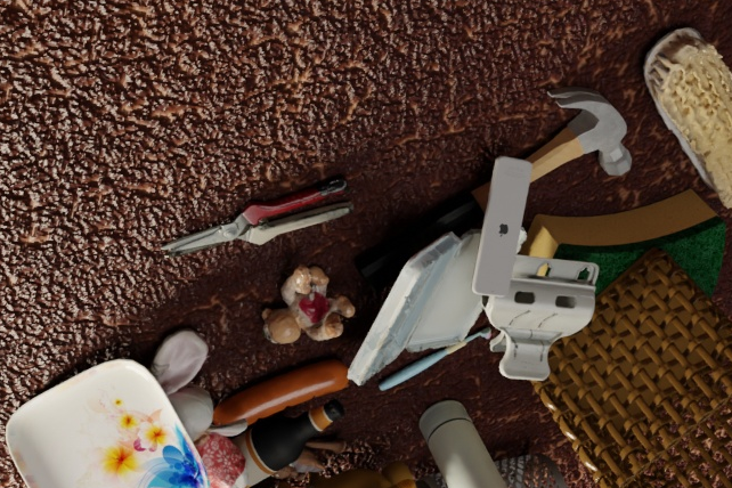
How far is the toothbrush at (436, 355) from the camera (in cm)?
128.7
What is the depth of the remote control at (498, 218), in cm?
109.9
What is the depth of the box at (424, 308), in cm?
116.7
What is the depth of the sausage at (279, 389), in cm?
120.5
